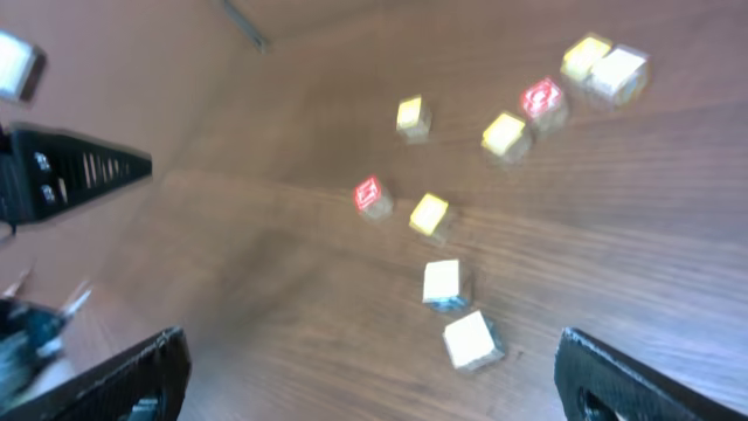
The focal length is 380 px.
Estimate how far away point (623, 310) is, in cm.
25.9
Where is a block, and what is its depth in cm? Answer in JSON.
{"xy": [471, 335], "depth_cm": 27.9}
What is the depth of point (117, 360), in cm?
7.2
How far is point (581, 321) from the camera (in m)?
0.27
